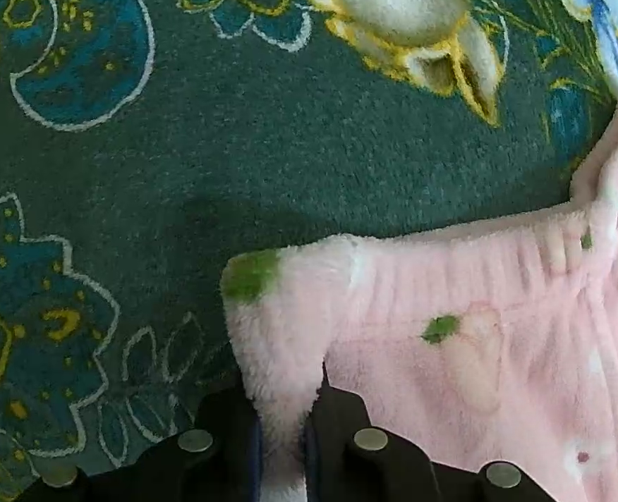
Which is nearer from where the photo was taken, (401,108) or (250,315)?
(250,315)

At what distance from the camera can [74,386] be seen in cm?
10.9

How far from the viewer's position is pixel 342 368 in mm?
113

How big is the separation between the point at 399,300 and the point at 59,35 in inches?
5.22

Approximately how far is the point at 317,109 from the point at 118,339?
0.301ft

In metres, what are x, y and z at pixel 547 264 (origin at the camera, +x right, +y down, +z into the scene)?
(0.078, 0.005, 0.126)

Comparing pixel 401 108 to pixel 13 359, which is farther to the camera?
pixel 401 108

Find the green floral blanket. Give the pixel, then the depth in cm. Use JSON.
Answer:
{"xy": [136, 156], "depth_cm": 11.6}

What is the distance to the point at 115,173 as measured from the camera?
4.48 inches

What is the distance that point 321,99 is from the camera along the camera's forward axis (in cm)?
13.1

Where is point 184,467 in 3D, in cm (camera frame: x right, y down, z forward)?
(-2.0, 3.5, 6.2)

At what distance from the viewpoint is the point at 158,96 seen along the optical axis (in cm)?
11.8

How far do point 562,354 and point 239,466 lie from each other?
0.118 metres

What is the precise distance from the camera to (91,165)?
0.112 meters

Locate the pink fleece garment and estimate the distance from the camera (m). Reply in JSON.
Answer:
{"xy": [545, 347], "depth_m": 0.127}

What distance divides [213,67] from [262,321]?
0.080 meters

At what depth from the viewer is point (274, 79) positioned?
127 mm

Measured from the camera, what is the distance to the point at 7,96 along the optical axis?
10.4cm

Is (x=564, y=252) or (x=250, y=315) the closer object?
(x=250, y=315)
